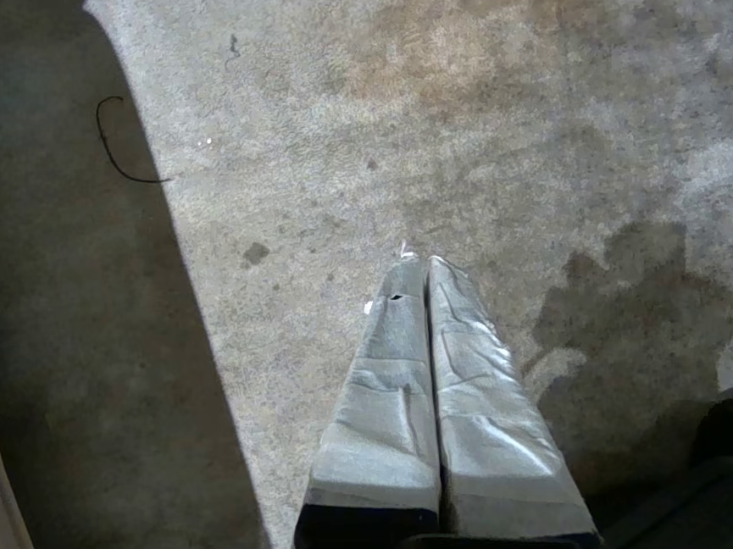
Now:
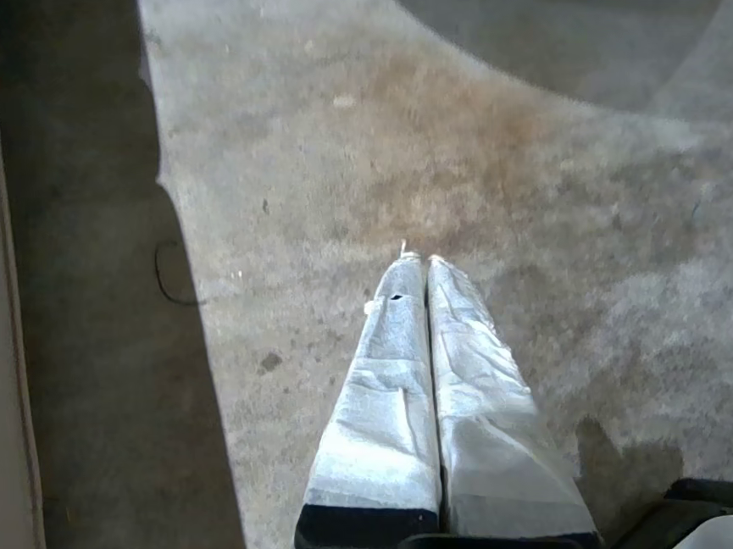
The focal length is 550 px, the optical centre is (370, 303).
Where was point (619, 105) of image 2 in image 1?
out of view
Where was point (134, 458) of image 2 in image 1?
[109, 363]
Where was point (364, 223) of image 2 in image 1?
[368, 68]
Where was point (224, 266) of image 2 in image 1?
[188, 130]
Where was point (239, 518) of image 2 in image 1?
[232, 425]
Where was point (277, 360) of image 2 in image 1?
[263, 251]
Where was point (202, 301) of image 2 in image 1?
[166, 177]
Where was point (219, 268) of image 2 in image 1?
[182, 134]
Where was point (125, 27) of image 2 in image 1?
out of view
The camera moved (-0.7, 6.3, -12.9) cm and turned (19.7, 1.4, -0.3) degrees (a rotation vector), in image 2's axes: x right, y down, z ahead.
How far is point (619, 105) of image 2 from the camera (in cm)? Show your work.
Match in image 1: out of view, so can't triangulate
Depth by eye ~ 69.5 cm
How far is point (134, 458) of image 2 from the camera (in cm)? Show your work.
Match in image 1: (109, 363)
Lens distortion: small
With the camera's turn undone = (109, 363) rotated by (-19.7, -1.4, 0.3) degrees = (63, 571)
Disparity in y = 571 - 458 = 113 px
Pixels from centre = 571 - 303 = 268 px
Depth = (focal length * move down - pixels from centre * move ahead) / disparity = (550 * 6.3 - 268 * (-12.9)) / 113 = (3465 - (-3457.2)) / 113 = 6922.2 / 113 = 61.3 cm
